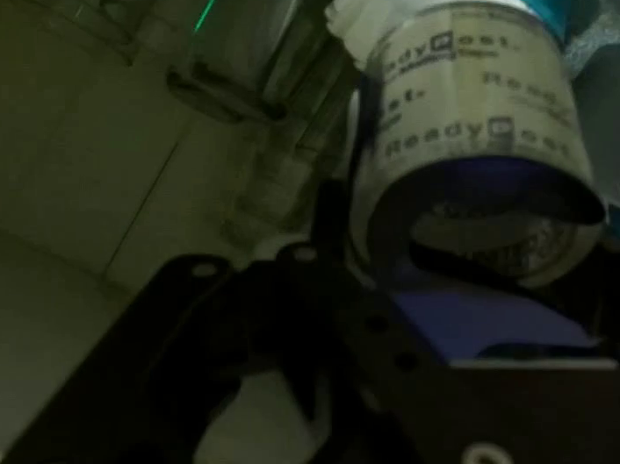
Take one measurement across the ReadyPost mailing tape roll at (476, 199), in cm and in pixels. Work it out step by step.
Physical size ≈ 6.6 cm
Opposite edges: (476, 2), (478, 269)
Apparent size = sqrt((478 - 476)^2 + (269 - 2)^2) = 267 px
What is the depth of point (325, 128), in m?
0.47
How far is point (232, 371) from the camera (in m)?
0.12
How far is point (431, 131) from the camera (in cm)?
13.6
